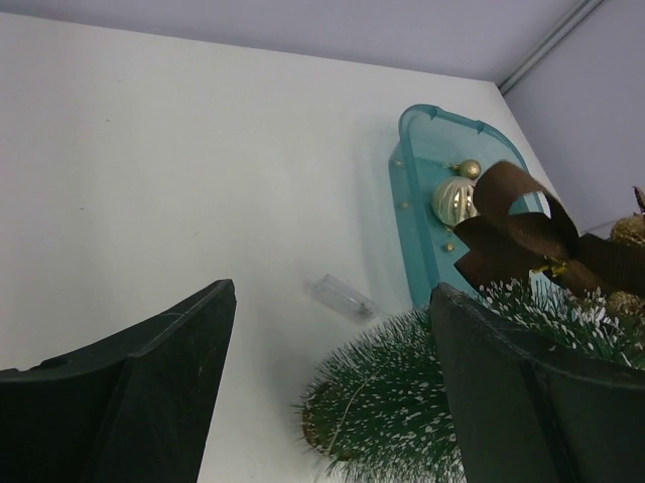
If you measured straight from pixel (234, 457) to pixel (556, 177) with a ruler, what would you get?
a: 11.2 inches
b: 19.4 inches
c: 33.6 inches
d: 58.0 inches

c

Give me the depth of pixel (556, 177).
a: 34.2 inches
b: 8.1 inches
c: 16.7 inches

a

How much distance separates the camera from pixel (499, 414)?
a: 1.8 inches
b: 3.4 inches
c: 1.0 inches
d: 0.5 inches

b

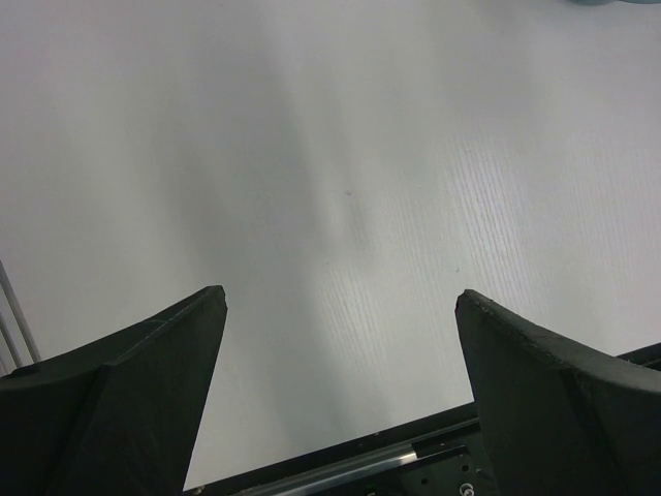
If you measured straight from pixel (411, 71) to pixel (281, 317) with a ruler, what would you get?
a: 34.8 inches
b: 67.2 inches
c: 18.0 inches
d: 9.3 inches

d

Give me the depth of pixel (115, 100).
a: 6.1 inches
b: 12.7 inches

b

How much distance separates the camera from pixel (599, 127)?
a: 28.4 inches
b: 3.3 inches
c: 6.8 inches
d: 13.9 inches

d

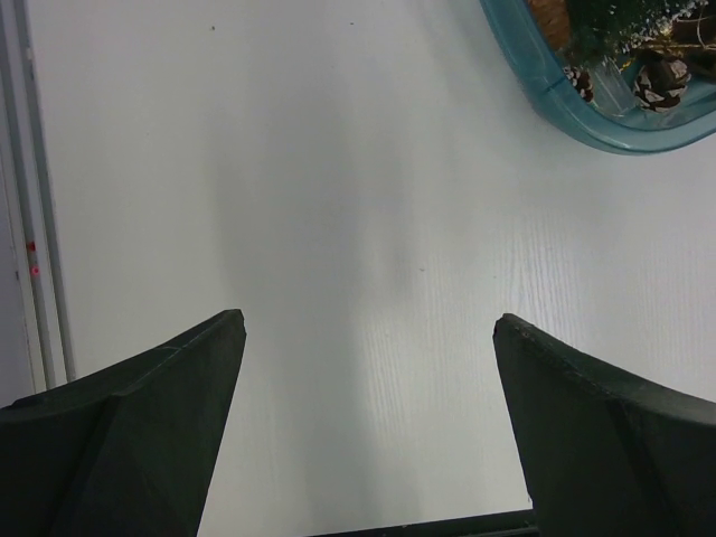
If you measured straight from pixel (693, 166) to pixel (114, 407) with a ruler, what would you get?
a: 28.5 inches
b: 11.0 inches
c: 17.7 inches
d: 45.7 inches

c

Give me the depth of pixel (573, 151).
a: 14.3 inches
b: 9.4 inches
c: 21.9 inches
d: 33.5 inches

a

How much distance separates the camera from pixel (487, 41)?
a: 14.1 inches
b: 6.6 inches
c: 29.8 inches
d: 3.1 inches

a

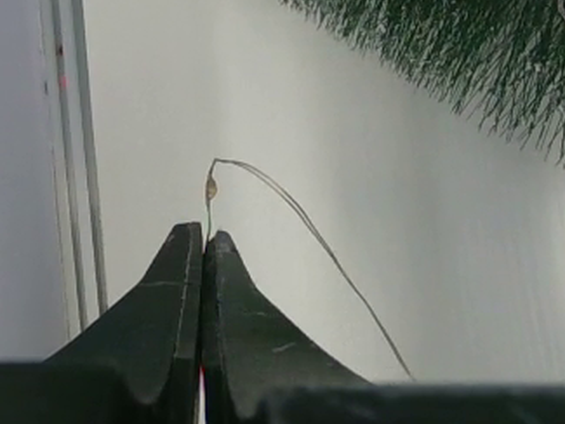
If you measured straight from pixel (285, 311) to pixel (172, 65) with a ruler, what would you get?
a: 3.0 inches
b: 5.8 inches

b

Give me the depth of pixel (16, 143).
a: 16.9 inches
b: 32.4 inches

a

How much distance separates the camera from pixel (172, 65)?
a: 14.7 inches
b: 24.0 inches
c: 39.2 inches

a

